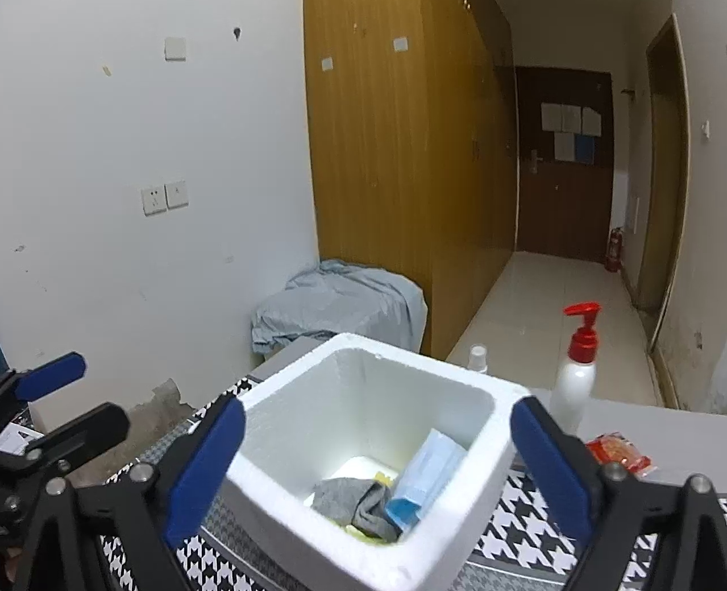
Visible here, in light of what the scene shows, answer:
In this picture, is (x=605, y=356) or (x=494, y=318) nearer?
(x=605, y=356)

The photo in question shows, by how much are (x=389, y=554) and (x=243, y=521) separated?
6.07 inches

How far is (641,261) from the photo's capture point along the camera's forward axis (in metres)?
2.063

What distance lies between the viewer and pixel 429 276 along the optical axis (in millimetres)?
1454

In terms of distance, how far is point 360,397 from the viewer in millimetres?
321

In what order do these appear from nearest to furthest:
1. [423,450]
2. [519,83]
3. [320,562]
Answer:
[320,562] → [423,450] → [519,83]

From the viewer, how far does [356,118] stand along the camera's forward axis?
134.6cm

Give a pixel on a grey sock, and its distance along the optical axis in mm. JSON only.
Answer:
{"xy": [360, 503], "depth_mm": 265}

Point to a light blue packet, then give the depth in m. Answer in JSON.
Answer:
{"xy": [428, 478], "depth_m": 0.209}

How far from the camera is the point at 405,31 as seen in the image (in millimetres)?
1081

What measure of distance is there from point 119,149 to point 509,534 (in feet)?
4.059

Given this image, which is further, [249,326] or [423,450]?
[249,326]

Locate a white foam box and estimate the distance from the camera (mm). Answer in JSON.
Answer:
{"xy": [433, 529], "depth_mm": 137}

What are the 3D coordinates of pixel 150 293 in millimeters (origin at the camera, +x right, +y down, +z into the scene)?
(-704, -8, 998)

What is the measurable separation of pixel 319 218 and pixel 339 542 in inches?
63.19

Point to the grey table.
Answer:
[706,432]

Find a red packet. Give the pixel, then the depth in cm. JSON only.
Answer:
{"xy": [618, 452], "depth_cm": 28.7}

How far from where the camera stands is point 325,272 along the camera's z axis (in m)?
1.647

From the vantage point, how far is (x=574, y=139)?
9.158 feet

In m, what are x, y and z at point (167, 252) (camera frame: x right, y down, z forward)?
(-0.657, -0.145, 1.034)

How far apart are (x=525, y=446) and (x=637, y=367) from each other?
6.898 feet

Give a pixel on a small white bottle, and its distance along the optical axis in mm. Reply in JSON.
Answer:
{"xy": [479, 358], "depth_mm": 339}

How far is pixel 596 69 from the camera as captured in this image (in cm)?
234.2
